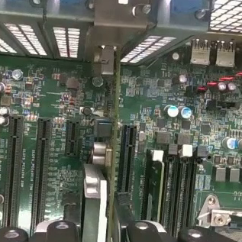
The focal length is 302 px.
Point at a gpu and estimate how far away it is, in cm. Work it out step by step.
Pixel: (95, 213)
Opposite edges: (83, 224), (106, 224)
Span in pixels = 106 − 83 = 23 px
True span ≈ 1.1 cm
Distance = focal length × true span / span in pixels = 302 × 1.1 / 23 = 14.4 cm
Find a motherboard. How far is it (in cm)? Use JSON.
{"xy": [38, 153], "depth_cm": 21.8}
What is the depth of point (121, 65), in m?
0.22
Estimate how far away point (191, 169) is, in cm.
22.0
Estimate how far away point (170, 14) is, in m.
0.11
